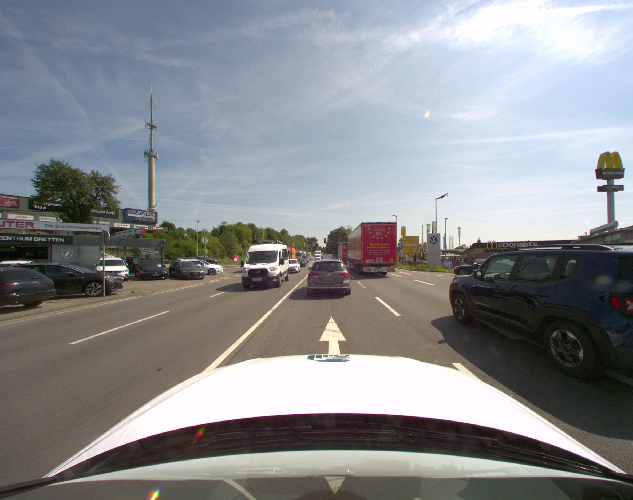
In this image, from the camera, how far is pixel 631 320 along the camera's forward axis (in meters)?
2.47

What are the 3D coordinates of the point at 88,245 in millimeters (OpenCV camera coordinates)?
(-18197, -381, 21382)

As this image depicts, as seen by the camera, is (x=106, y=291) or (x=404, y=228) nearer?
(x=106, y=291)

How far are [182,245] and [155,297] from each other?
153 feet

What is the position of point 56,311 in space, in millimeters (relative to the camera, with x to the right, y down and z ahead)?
(-8758, 2056, 9003)

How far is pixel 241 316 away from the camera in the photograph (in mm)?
6986

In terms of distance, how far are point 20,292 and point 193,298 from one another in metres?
5.02

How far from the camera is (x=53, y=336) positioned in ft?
19.2

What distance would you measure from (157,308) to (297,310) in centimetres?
516

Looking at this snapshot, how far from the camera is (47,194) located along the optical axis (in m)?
38.4

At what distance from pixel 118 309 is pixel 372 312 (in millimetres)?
8602

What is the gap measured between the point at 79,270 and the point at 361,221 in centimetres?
1545

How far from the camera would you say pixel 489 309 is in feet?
15.3

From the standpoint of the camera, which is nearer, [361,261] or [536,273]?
[536,273]

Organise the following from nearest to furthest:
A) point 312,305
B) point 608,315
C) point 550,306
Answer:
point 608,315, point 550,306, point 312,305

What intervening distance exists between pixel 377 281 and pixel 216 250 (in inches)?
2058

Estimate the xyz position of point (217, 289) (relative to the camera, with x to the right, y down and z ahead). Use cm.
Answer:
(-547, 216, 1452)

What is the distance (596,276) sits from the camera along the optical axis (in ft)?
9.32

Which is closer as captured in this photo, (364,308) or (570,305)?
(570,305)

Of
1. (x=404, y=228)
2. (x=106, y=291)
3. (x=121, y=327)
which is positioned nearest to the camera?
(x=121, y=327)

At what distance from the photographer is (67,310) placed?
9149mm

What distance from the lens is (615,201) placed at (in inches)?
1138

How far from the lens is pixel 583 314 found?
288 centimetres
